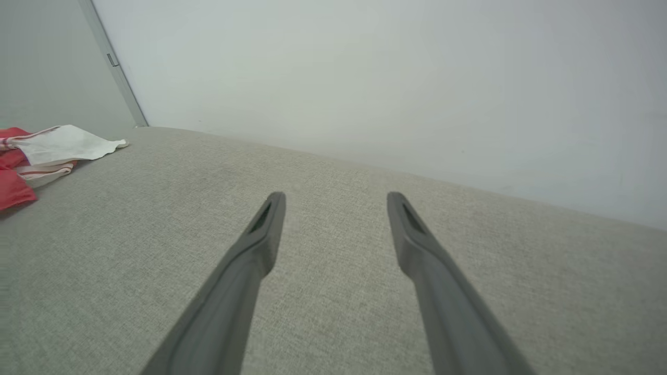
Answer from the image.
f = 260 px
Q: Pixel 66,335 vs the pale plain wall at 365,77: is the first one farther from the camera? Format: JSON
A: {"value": false}
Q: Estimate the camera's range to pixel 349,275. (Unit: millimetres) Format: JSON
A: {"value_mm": 203}
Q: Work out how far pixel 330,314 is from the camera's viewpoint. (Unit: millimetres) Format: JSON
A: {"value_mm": 177}
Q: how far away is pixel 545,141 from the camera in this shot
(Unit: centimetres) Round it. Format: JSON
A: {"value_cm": 40}
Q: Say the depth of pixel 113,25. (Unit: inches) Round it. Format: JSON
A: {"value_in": 27}
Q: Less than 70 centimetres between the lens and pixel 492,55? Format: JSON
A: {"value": true}
